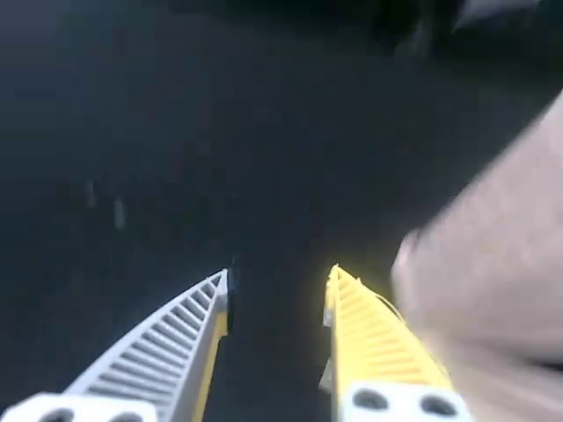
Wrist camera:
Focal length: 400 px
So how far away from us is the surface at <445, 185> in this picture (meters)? It's roughly 0.316 meters from the lens.
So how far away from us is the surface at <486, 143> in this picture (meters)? It's roughly 0.344 meters from the lens.
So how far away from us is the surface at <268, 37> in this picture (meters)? It's roughly 0.381 meters from the lens.
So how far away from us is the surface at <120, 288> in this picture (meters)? It's roughly 0.243 meters from the lens.
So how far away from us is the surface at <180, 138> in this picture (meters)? It's roughly 0.308 meters from the lens.
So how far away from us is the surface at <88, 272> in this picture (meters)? It's roughly 0.246 meters from the lens.
